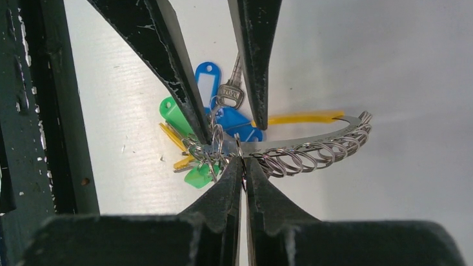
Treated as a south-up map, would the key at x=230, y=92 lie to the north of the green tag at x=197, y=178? no
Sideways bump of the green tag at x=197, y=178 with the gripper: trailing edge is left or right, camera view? right
